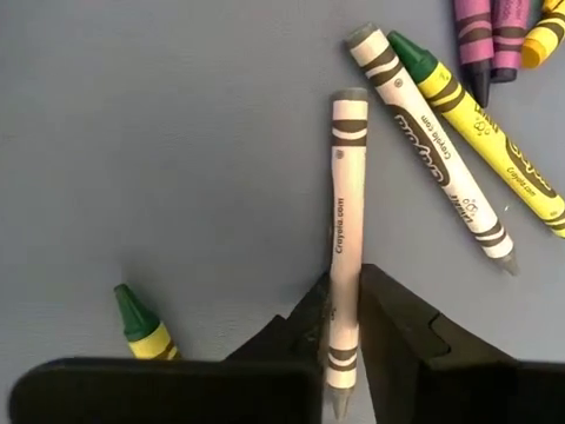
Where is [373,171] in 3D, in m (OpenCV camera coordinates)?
(0.025, -0.011, 0.102)

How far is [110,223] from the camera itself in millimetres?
88

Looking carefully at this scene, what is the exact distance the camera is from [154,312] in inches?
3.72

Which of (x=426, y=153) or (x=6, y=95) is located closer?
(x=6, y=95)

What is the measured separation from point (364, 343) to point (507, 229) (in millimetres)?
67

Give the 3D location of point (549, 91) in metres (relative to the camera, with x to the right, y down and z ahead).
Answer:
(0.081, -0.037, 0.113)

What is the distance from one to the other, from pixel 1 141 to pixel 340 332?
9.0 centimetres

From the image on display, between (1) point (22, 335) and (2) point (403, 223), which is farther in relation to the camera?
(2) point (403, 223)

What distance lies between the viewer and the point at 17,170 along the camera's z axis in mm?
81

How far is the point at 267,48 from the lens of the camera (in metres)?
0.089

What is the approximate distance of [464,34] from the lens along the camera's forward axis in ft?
0.321

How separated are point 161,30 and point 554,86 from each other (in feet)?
0.372

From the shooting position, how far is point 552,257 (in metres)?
0.127

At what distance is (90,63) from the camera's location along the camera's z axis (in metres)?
0.081

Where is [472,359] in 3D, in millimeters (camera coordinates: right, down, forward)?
(29, 22, 56)

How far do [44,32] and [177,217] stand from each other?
4.6cm

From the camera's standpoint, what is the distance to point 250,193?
0.095 metres

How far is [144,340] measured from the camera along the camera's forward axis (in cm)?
9.0

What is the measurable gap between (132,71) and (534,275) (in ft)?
0.447

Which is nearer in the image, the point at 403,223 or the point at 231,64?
the point at 231,64
